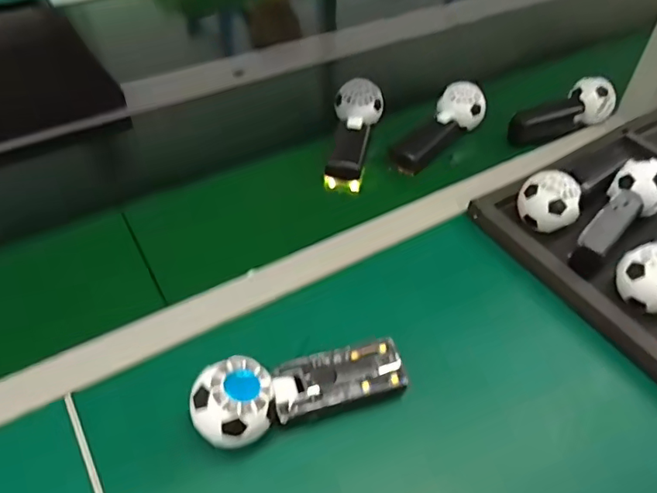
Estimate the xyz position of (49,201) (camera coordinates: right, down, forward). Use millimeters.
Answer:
(-317, -51, 608)

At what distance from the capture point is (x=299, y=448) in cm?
40.3

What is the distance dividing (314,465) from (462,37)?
1.305m

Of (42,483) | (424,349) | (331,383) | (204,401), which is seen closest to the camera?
(204,401)

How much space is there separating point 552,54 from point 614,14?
179 mm

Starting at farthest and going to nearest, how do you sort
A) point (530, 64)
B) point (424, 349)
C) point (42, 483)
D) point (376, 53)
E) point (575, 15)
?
point (376, 53)
point (530, 64)
point (575, 15)
point (424, 349)
point (42, 483)

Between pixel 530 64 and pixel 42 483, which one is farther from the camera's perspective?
pixel 530 64

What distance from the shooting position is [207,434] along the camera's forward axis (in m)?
0.385

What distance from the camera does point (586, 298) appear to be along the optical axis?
20.04 inches

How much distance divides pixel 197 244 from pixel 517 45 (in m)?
1.051

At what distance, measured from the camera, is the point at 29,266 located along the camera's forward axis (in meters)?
0.568

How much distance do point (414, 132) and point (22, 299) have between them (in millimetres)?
491

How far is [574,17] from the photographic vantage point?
1.205 metres

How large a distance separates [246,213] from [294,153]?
10.8 centimetres

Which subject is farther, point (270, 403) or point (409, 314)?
point (409, 314)

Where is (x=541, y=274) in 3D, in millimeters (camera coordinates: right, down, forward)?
(220, 28, 542)

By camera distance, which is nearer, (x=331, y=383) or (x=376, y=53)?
(x=331, y=383)

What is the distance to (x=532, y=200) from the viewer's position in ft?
1.839

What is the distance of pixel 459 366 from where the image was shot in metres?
0.627

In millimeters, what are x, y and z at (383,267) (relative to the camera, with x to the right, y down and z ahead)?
(70, 27, 671)

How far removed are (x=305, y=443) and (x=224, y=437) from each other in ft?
0.209

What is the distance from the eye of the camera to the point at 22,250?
575 millimetres

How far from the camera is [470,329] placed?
62.5cm
